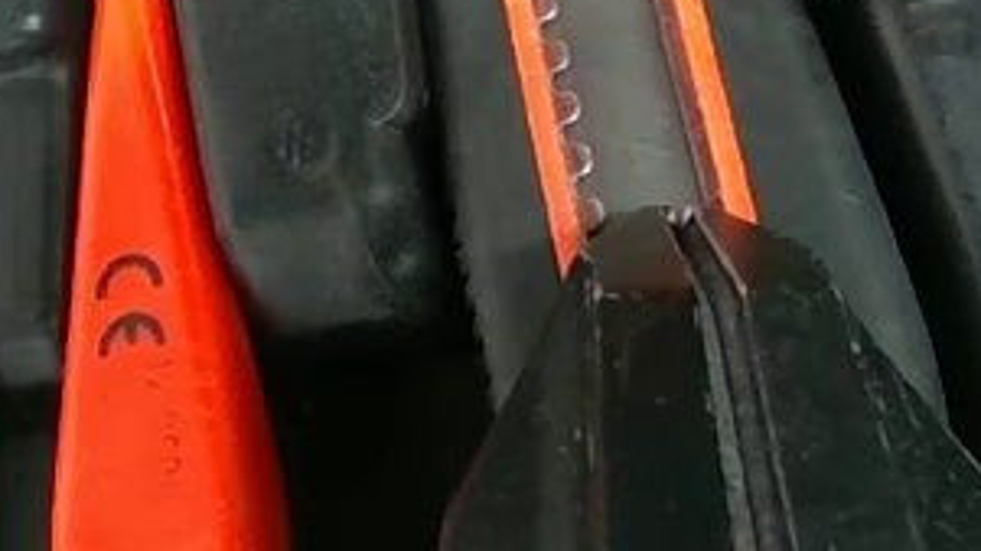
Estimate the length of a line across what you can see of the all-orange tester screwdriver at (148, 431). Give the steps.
True size ≈ 1.7 cm
Endpoints: (58, 435), (273, 427)
Size in pixels = √((273 − 58)² + (435 − 427)²) = 215 px
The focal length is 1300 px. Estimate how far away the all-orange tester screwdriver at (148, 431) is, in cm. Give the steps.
Distance = focal length × true size / size in pixels = 1300 × 1.7 / 215 = 10.3 cm
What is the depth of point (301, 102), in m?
0.107
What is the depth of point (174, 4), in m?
0.116
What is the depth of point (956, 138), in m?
0.099
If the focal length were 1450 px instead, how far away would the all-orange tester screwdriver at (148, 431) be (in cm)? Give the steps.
Distance = focal length × true size / size in pixels = 1450 × 1.7 / 215 = 11.5 cm
